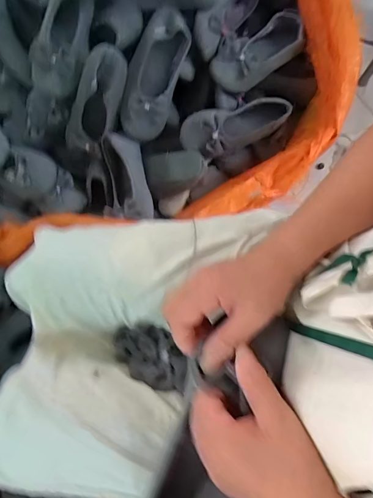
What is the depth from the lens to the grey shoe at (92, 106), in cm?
65.5
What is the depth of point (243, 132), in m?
0.672
